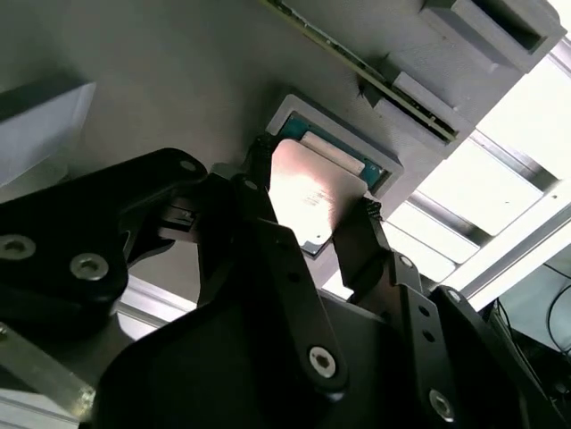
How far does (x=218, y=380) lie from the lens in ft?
0.197

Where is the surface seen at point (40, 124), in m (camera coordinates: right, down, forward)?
(-0.086, -0.031, 0.123)

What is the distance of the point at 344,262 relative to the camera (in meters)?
0.143

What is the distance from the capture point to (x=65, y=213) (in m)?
0.073

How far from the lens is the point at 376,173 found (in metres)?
0.148

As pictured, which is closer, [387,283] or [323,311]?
[323,311]

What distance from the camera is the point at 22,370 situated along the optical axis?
0.056m

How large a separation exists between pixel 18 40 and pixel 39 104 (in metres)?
0.040

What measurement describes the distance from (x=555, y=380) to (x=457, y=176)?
187.7 cm

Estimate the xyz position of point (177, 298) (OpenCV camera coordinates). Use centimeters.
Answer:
(-6.5, 5.2, 21.8)

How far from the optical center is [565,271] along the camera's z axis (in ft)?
3.573

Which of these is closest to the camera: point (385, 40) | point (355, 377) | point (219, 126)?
point (355, 377)

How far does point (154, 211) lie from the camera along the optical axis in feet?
0.324

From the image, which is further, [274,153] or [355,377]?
[274,153]

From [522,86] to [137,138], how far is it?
0.163 meters

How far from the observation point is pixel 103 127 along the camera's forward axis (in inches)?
6.00

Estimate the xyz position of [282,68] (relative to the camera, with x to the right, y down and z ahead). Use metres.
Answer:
(-0.001, -0.056, 0.137)

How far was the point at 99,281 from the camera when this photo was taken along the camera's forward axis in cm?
6.3

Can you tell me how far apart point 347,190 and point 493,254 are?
10.5cm

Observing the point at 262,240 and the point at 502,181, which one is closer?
the point at 262,240

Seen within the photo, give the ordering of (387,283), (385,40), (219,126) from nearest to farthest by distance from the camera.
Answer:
1. (387,283)
2. (385,40)
3. (219,126)

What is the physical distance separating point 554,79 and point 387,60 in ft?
0.235

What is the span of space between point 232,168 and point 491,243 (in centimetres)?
14.8
